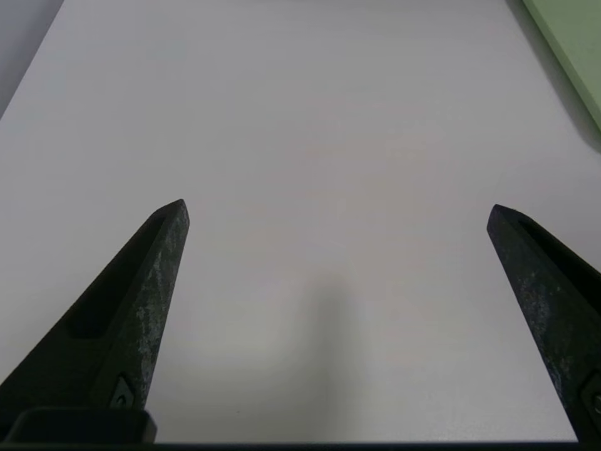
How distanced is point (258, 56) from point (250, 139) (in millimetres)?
94

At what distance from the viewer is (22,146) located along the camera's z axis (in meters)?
0.289

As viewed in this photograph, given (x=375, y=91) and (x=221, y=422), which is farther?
(x=375, y=91)

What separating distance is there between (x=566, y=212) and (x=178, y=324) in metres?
0.229

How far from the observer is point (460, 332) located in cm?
20.0

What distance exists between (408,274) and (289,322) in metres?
0.069

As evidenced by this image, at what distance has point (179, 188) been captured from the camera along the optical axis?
26.0cm

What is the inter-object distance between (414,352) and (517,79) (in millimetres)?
226

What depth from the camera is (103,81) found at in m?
0.323

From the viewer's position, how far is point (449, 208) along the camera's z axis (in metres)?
0.240

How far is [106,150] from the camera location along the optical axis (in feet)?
0.926

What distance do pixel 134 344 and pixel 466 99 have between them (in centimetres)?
28.3

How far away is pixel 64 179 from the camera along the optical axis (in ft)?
0.884

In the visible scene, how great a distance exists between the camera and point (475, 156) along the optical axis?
0.260 meters

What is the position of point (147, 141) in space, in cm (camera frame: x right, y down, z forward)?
(-10.7, -5.9, 28.4)

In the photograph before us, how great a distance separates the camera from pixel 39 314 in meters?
0.218

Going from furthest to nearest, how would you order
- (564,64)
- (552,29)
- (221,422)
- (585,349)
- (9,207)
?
(552,29)
(564,64)
(9,207)
(221,422)
(585,349)

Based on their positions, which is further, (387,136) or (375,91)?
(375,91)

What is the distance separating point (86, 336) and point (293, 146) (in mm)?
214

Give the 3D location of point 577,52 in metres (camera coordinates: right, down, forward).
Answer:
(0.214, -0.133, 0.306)

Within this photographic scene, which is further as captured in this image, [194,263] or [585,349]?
[194,263]

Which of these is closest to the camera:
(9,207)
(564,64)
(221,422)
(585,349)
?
(585,349)

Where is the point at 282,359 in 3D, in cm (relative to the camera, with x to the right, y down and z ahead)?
(-0.9, 6.6, 19.7)
